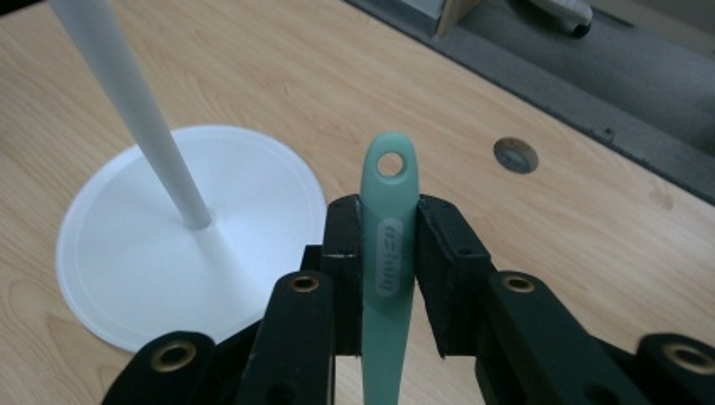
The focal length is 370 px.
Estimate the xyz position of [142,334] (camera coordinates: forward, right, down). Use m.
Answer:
(0.250, -0.147, 0.091)

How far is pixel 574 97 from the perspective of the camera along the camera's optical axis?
1410 mm

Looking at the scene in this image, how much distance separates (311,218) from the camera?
12.22 inches

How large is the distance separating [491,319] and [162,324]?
10.03 inches

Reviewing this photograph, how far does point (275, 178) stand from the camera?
0.328m

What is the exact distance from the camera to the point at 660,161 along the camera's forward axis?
4.173 ft

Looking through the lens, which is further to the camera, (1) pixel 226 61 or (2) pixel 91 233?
(1) pixel 226 61

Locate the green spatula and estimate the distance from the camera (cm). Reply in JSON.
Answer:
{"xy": [388, 253], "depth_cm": 11.0}

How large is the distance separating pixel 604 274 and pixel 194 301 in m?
0.344

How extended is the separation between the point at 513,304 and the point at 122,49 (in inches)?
7.20

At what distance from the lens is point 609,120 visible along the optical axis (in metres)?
1.356

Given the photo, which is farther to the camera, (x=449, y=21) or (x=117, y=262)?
(x=449, y=21)

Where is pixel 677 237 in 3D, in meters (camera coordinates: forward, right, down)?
(0.354, 0.312, 0.034)

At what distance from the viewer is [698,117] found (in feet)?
4.646

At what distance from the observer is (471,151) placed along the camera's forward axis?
38.5cm

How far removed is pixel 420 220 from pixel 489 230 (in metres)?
0.257

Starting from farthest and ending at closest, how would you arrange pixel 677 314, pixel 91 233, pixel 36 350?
pixel 677 314 > pixel 91 233 > pixel 36 350

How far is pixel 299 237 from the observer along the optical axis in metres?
0.300
